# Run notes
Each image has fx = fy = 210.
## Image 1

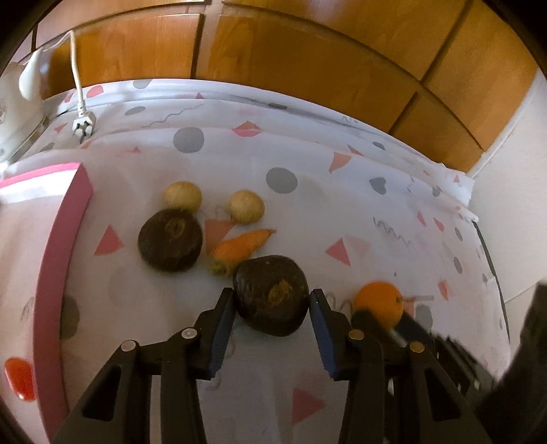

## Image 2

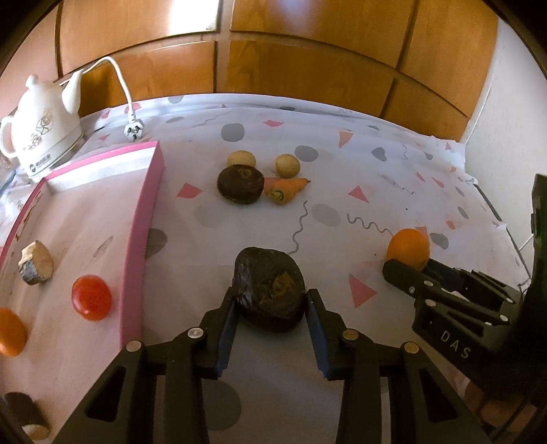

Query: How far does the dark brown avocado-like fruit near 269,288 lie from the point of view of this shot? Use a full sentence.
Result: The dark brown avocado-like fruit near 269,288 appears at a camera distance of 10.5 cm.
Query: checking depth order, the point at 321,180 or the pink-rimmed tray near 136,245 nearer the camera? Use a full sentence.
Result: Depth-wise, of the point at 321,180 and the pink-rimmed tray near 136,245, the nearer is the pink-rimmed tray near 136,245.
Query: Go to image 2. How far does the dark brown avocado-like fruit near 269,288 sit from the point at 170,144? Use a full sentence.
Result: The dark brown avocado-like fruit near 269,288 lies at a distance from the point at 170,144 of about 23.0 cm.
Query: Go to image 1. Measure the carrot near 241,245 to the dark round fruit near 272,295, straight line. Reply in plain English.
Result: Straight-line distance, the carrot near 241,245 to the dark round fruit near 272,295: 4.5 cm.
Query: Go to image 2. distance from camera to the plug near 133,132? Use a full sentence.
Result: From the look of it, the plug near 133,132 is 23.7 cm from the camera.
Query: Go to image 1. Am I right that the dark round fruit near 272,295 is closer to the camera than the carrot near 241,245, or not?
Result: Yes.
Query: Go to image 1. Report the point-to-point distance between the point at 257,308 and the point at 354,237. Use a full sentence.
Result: Taking depth into account, the point at 257,308 and the point at 354,237 are 12.8 cm apart.
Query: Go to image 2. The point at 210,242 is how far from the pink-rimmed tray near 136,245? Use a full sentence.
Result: The distance of the pink-rimmed tray near 136,245 from the point at 210,242 is about 5.5 cm.
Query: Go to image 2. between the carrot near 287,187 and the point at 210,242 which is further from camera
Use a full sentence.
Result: Of the carrot near 287,187 and the point at 210,242, the one sitting further away is the carrot near 287,187.
